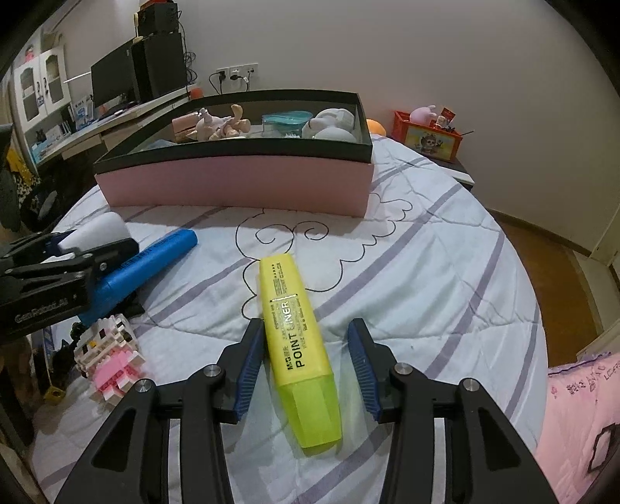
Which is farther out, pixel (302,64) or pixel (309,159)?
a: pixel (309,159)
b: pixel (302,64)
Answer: b: pixel (302,64)
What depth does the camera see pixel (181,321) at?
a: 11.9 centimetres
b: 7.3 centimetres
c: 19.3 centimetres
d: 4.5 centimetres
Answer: a: 11.9 centimetres
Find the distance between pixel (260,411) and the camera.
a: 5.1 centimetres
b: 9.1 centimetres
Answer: b: 9.1 centimetres
